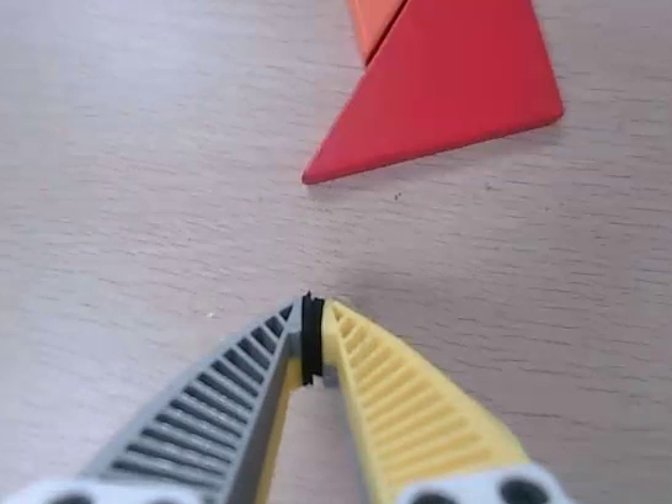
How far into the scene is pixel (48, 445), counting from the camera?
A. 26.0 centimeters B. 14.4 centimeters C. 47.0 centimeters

B

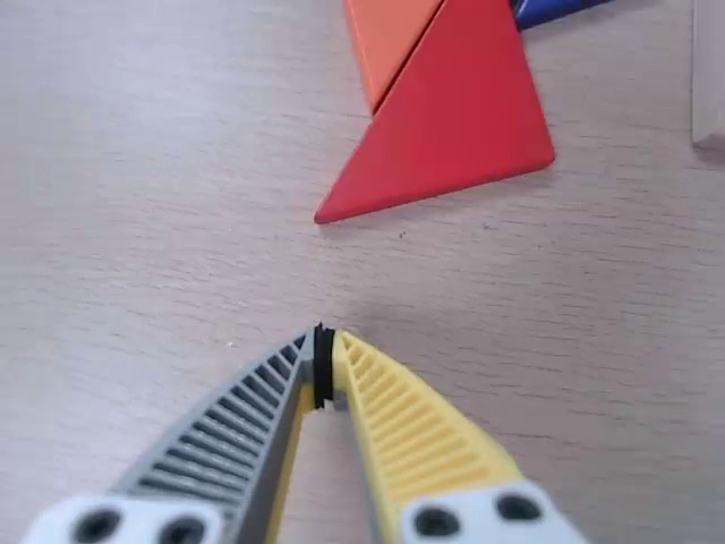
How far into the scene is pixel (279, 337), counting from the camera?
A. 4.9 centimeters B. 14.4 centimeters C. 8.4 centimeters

B

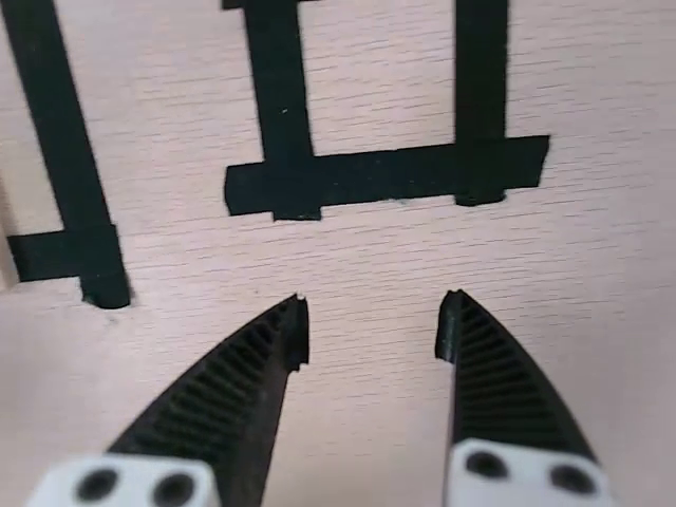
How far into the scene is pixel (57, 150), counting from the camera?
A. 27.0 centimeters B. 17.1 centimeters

B

